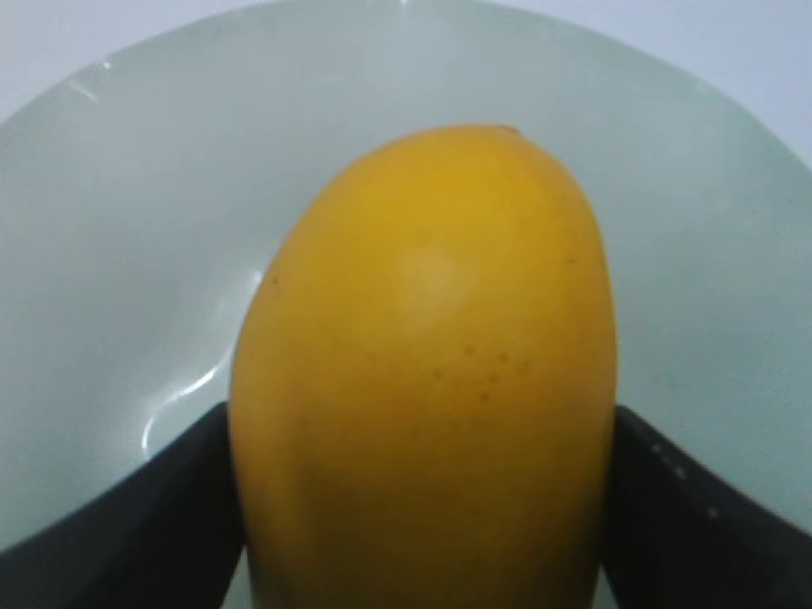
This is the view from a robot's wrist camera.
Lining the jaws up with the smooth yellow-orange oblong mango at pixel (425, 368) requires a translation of 0 cm right and 3 cm up.
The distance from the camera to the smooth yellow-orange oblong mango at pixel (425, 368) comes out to 8 cm.
